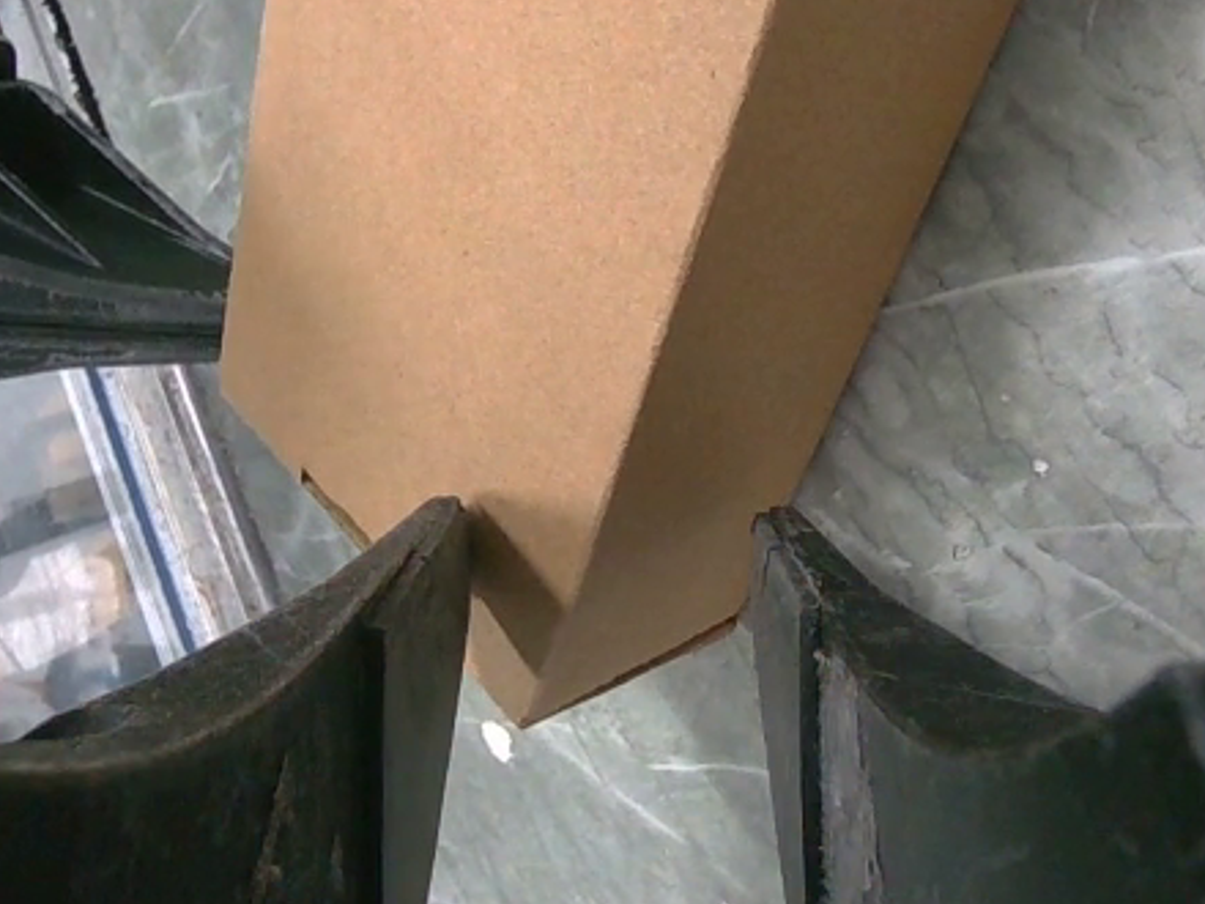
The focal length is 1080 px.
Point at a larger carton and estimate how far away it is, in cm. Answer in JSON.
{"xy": [633, 23], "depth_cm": 11.4}
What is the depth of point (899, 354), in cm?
15.8
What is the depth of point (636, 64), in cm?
11.5
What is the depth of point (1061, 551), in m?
0.14
